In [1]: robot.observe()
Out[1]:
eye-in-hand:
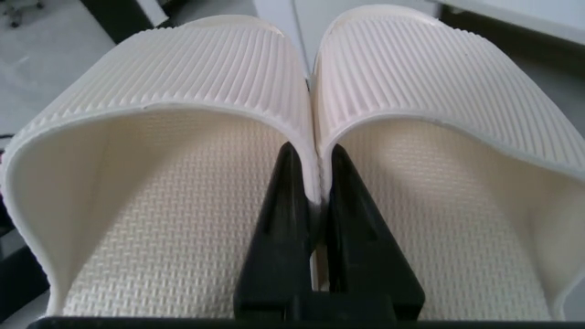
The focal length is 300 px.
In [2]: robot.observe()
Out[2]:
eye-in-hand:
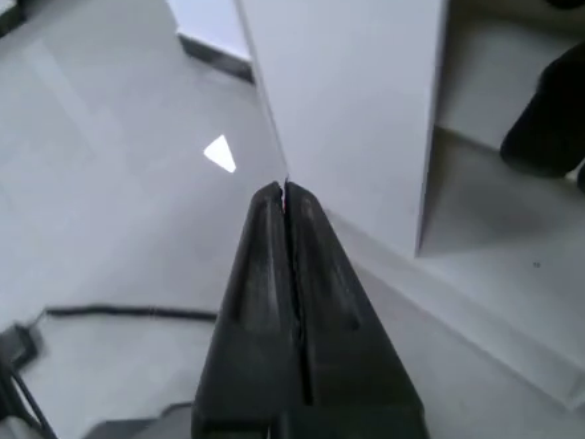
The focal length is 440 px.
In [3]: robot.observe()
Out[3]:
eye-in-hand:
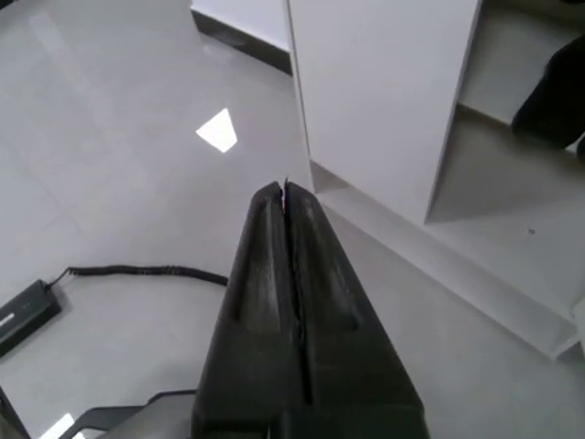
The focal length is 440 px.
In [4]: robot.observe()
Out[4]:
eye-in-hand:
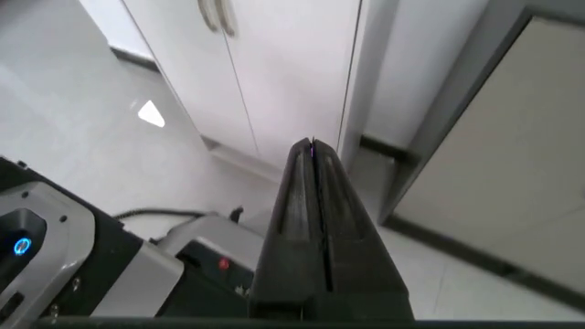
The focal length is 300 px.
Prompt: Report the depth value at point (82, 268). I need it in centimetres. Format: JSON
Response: {"value_cm": 23}

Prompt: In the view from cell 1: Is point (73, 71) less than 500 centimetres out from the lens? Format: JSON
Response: {"value": true}

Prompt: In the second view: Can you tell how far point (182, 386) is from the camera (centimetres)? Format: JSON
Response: {"value_cm": 91}

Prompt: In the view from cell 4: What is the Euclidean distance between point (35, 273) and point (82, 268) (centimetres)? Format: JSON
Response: {"value_cm": 3}

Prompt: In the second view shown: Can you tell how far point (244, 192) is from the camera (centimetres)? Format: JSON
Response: {"value_cm": 108}

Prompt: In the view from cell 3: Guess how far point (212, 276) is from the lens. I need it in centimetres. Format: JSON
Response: {"value_cm": 103}

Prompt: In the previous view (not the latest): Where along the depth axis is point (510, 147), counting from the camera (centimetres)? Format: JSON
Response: {"value_cm": 84}

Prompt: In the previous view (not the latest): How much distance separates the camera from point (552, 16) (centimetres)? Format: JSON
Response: {"value_cm": 69}

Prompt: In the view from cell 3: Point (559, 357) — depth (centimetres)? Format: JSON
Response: {"value_cm": 79}

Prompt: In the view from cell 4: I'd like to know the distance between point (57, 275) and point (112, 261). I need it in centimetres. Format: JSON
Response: {"value_cm": 4}

